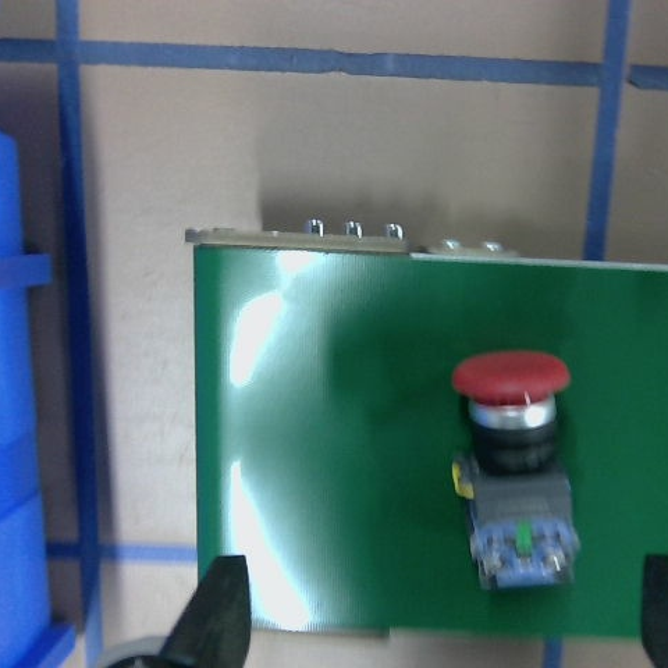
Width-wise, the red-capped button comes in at 2.0 centimeters.
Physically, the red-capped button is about 4.3 centimeters in length.
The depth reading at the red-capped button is 23.2 centimeters.
